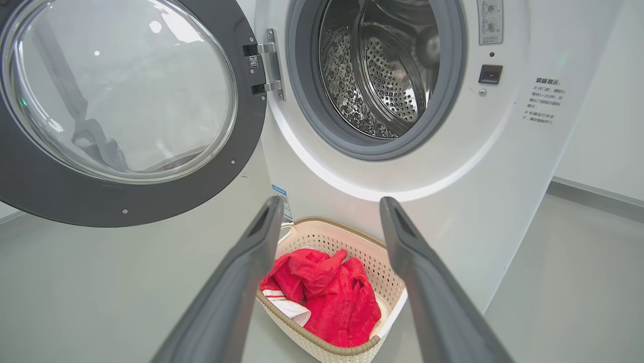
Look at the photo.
Of pixel (282, 129) and pixel (272, 26), the more distant from the viewpoint is pixel (282, 129).
As the crow flies, pixel (527, 308) to pixel (282, 129) is 663 mm.
Taking depth into account, pixel (567, 219) and pixel (150, 275) are 1223 mm apart.
